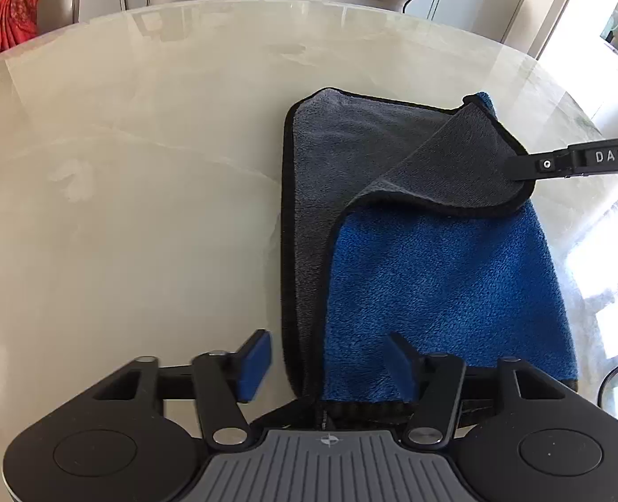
1. How much distance lies between the pale marble table at (126, 182) and the point at (302, 437), point to point? Answer in a sentence.
The distance from the pale marble table at (126, 182) to the point at (302, 437) is 0.248 metres.
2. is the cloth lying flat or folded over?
partly folded over
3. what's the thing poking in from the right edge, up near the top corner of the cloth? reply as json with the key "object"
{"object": "black gripper arm"}
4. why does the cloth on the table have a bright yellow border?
it doesn't, the border is black.
5. How far back from the lens is the towel at (442, 280)? Answer in a sentence.
The estimated depth of the towel at (442, 280) from the camera is 0.197 metres.
